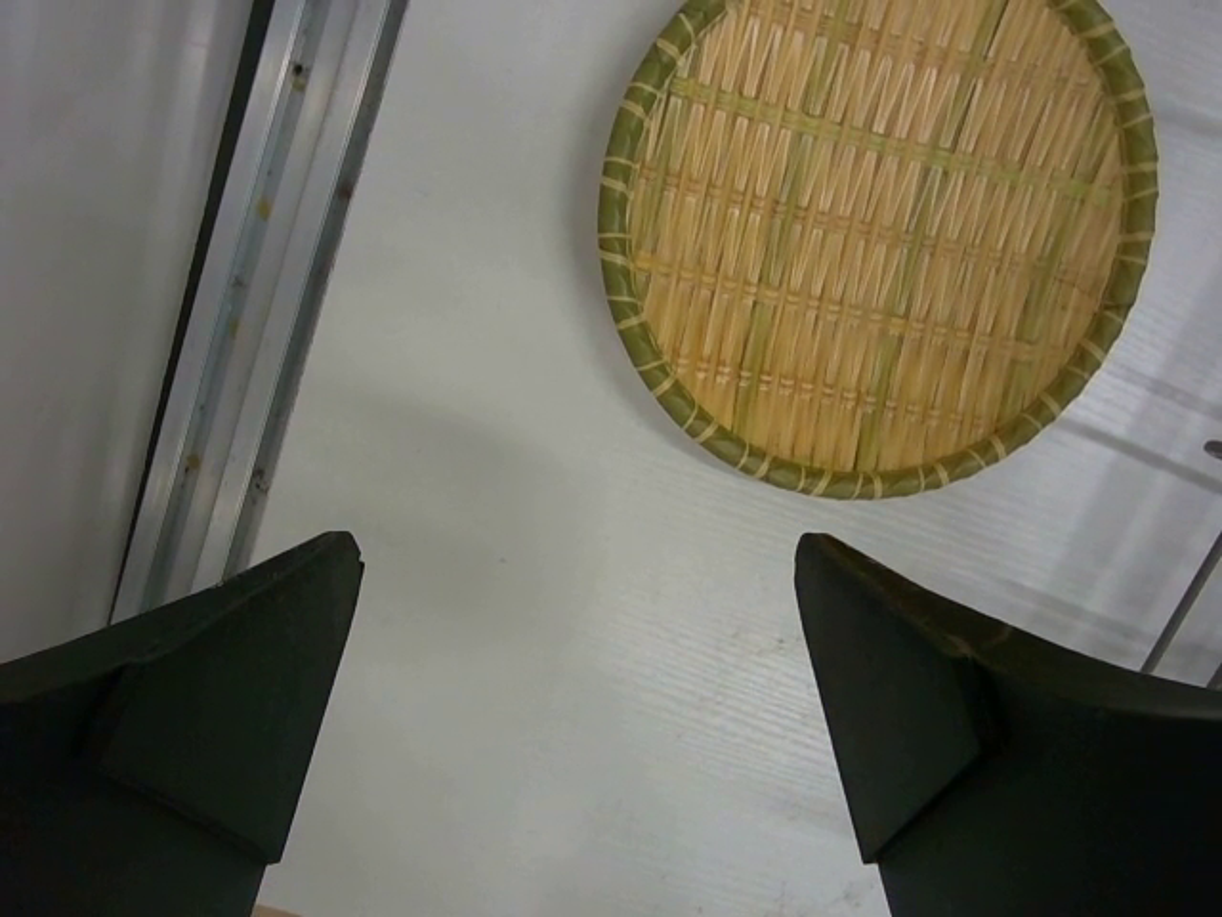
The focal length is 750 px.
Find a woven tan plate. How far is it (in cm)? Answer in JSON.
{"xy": [875, 211], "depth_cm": 24.4}
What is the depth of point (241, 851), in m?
0.102
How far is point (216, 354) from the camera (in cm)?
30.0
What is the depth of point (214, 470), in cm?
30.2
